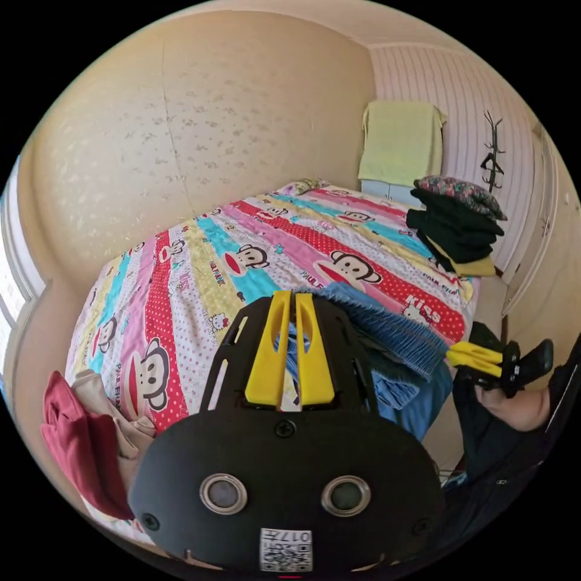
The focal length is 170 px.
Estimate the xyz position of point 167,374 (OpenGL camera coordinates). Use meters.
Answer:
(-0.355, -0.220, -0.381)

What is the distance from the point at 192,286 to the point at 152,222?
124.1cm

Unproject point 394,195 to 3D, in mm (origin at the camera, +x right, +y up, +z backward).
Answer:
(1487, 1466, -1953)

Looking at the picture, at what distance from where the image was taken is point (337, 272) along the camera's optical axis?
640mm

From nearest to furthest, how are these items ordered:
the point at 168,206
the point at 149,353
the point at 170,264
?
the point at 149,353, the point at 170,264, the point at 168,206

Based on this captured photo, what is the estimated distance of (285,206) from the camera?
4.235 feet

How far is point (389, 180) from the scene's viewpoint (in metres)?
1.884

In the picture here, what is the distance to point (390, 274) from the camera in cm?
60.1

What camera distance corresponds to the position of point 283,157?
1.529 m

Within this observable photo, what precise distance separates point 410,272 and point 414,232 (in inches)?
17.84

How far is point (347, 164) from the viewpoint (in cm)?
202.0

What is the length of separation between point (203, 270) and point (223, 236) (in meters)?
0.401

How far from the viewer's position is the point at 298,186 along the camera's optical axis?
5.046ft

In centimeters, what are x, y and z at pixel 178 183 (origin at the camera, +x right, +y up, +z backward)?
(-103.0, 102.7, -113.8)

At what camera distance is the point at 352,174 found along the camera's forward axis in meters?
2.172

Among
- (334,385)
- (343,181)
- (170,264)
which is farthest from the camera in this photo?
(343,181)

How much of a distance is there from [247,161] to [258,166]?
0.130m

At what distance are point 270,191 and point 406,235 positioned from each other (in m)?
1.517

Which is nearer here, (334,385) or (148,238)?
(334,385)

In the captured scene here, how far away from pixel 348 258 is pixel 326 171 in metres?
1.978

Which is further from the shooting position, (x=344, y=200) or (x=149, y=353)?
(x=344, y=200)

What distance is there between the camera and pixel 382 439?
0.041 m

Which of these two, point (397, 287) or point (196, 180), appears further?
point (196, 180)
